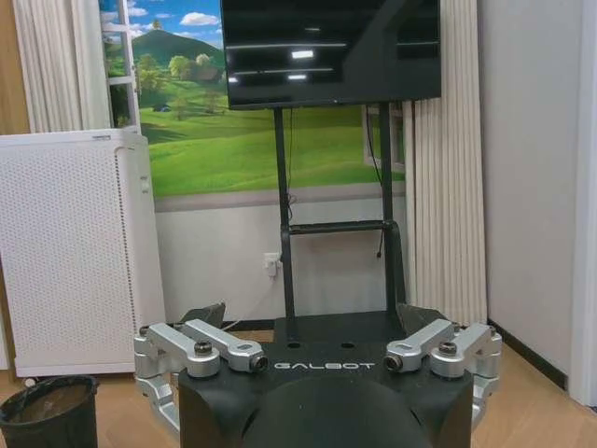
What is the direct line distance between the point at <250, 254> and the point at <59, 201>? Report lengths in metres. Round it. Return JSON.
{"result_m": 0.9}
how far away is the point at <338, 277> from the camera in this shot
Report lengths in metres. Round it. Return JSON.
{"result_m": 2.0}
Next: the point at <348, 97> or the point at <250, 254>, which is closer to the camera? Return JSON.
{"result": "point at <348, 97>"}
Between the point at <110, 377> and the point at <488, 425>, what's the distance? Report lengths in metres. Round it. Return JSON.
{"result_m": 1.5}
